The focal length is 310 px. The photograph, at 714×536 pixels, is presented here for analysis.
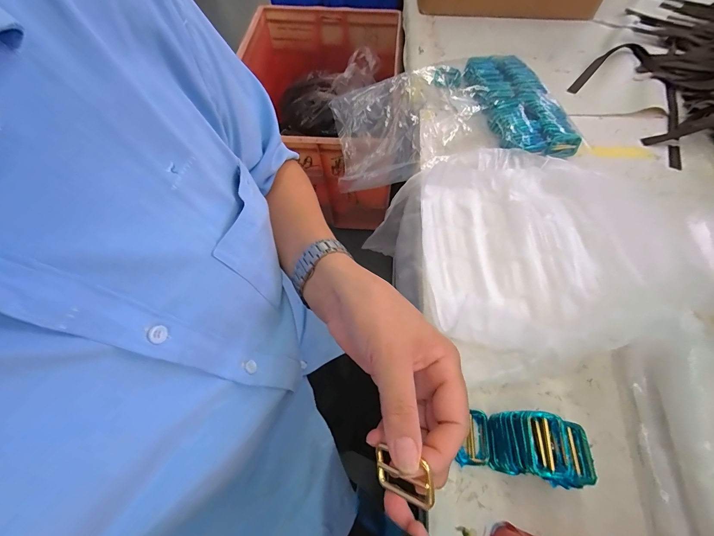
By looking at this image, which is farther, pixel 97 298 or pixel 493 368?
pixel 493 368

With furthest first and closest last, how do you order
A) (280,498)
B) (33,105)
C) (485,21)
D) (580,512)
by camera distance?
(485,21) > (280,498) > (580,512) > (33,105)

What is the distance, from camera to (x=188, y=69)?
0.20 meters

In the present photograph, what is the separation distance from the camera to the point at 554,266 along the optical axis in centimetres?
35.9

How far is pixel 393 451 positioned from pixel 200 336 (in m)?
0.15

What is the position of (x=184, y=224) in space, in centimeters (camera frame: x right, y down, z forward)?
(-10.5, -2.6, 19.1)

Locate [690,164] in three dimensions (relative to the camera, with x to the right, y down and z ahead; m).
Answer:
(0.494, -0.152, 0.465)

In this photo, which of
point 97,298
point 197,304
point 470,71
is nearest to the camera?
point 97,298

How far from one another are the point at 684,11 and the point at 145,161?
42.92 inches

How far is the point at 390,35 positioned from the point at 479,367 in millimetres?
1550

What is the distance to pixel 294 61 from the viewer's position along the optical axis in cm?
152.9

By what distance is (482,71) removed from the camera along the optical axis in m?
0.53

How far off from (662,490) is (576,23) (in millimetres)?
849

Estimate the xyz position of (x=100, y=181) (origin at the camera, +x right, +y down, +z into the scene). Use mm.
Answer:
(-125, -42, 154)

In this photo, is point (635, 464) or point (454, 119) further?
point (454, 119)

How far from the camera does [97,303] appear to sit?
15.8cm

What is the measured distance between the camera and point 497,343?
1.028 feet

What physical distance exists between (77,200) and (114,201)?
1.5 cm

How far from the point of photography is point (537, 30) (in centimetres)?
64.1

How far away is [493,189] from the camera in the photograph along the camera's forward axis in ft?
1.37

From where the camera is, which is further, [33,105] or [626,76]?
[626,76]

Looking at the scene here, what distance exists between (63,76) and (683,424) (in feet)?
1.54

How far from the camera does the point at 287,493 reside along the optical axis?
356mm
